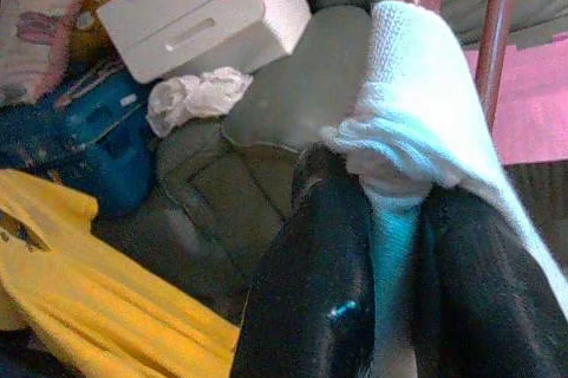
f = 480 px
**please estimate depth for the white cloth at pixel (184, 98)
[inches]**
39.3 in

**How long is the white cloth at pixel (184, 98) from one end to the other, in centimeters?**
24.5 cm

